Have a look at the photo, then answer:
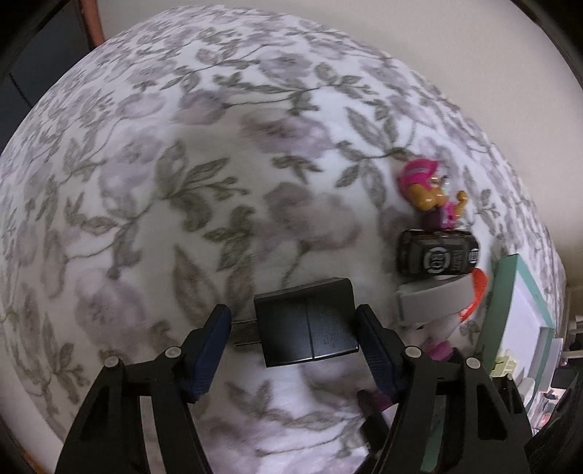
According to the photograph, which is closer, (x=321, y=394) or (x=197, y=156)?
(x=321, y=394)

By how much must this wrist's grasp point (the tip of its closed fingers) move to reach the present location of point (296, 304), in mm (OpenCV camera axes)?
(3, -8, -22)

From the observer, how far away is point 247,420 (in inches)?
4.50

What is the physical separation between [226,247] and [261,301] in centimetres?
4.8

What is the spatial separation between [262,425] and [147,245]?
14.3cm

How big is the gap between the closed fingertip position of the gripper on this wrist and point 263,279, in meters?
0.025

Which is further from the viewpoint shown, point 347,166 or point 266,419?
point 347,166

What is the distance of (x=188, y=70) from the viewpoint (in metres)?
0.173

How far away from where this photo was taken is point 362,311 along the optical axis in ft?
0.338

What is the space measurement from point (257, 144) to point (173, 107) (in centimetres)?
9.9

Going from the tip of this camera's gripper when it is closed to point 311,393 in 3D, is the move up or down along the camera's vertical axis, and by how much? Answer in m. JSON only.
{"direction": "down", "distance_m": 0.059}

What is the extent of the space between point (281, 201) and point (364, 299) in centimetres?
8.7

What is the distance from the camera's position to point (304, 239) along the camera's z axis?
146mm

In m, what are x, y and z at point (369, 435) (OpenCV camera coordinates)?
(0.046, 0.108, 0.092)

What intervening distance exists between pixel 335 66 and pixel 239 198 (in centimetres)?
21.5

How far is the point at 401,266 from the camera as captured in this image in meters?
0.143

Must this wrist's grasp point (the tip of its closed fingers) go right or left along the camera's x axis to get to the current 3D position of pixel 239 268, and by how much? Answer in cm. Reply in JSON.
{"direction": "left", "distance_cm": 3.2}

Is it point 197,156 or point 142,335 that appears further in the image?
point 197,156

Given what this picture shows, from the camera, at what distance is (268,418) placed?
0.382ft

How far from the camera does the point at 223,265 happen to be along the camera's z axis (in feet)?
0.443

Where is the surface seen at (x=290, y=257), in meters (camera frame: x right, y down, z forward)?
(0.000, 0.004, 0.142)

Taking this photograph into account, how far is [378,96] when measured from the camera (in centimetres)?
19.6

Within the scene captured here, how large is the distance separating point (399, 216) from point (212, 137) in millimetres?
161

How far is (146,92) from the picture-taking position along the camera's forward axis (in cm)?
15.9

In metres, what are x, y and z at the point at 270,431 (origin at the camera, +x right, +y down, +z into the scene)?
(-0.014, 0.121, 0.114)
